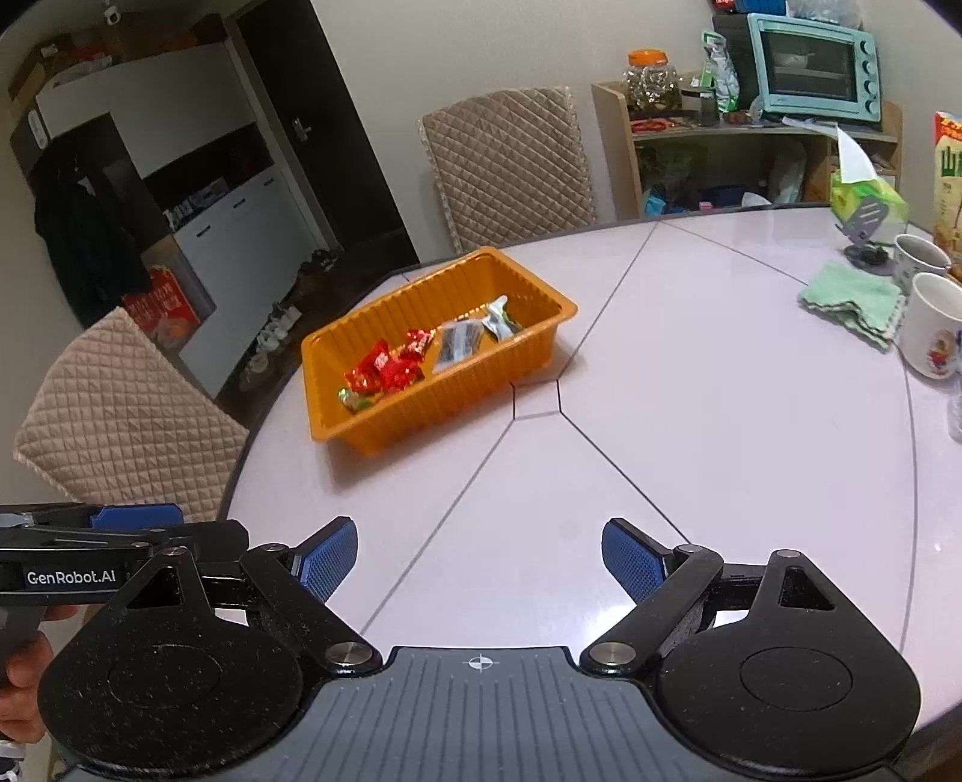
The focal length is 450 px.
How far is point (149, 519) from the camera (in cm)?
18.9
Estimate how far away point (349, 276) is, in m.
2.73
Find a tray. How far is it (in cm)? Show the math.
Position in the image: (432, 417)
Edges: (308, 414), (553, 288)
Apparent size = sqrt((553 - 308)^2 + (414 - 288)^2) = 276 px
Actual size ≈ 27.4 cm
Depth = focal length * actual size / apparent size = 450 * 27.4 / 276 = 44.7 cm
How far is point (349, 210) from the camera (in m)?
2.94
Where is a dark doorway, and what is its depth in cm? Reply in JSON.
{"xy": [325, 139], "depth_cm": 254.6}
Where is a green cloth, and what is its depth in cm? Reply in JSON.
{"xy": [854, 301], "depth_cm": 34.2}
